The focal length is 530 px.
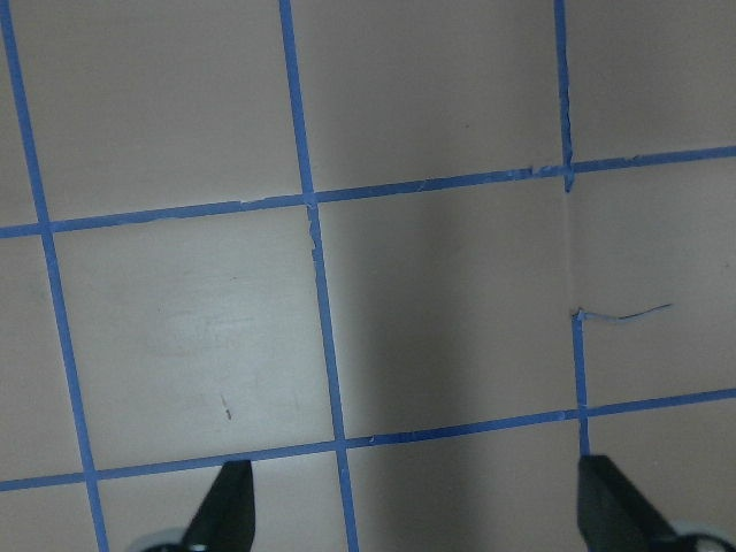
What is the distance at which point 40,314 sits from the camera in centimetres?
49.1

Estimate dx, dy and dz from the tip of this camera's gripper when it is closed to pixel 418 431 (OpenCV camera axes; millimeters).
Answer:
(34, 94, 364)

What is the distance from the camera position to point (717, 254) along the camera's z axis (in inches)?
20.35

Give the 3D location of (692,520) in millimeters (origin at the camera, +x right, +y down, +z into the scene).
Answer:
(335, 252, 552)

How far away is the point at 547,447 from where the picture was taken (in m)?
0.533

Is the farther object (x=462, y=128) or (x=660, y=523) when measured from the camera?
(x=462, y=128)

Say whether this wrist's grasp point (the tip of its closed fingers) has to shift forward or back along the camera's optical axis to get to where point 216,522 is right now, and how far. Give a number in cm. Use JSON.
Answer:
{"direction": "back", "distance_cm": 4.6}

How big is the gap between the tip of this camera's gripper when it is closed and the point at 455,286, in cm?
35.7

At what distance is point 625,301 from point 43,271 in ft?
1.797

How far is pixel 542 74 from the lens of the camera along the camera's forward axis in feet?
1.596

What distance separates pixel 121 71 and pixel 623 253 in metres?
0.490

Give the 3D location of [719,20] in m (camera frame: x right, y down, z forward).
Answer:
(0.321, -0.238, 0.488)

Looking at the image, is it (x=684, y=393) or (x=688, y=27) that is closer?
(x=688, y=27)

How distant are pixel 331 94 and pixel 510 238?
21.1cm

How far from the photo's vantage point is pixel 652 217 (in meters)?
0.509

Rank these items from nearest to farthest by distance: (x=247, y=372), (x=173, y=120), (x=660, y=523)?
(x=660, y=523), (x=173, y=120), (x=247, y=372)

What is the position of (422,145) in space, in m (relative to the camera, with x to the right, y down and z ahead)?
(0.047, -0.122, 0.489)

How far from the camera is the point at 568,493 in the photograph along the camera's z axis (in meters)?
0.540

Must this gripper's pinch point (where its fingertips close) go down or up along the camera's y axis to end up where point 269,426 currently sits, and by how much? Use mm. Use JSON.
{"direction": "down", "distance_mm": 86}

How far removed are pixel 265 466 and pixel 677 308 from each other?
43.2 centimetres

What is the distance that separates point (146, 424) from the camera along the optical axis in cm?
50.9

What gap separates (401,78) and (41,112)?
0.320 metres

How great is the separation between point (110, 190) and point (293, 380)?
0.241 metres

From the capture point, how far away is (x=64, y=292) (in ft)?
1.606

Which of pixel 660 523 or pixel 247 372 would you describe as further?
pixel 247 372

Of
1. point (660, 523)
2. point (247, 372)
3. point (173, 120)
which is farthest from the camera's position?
point (247, 372)

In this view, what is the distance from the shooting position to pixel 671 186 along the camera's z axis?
50.6 centimetres
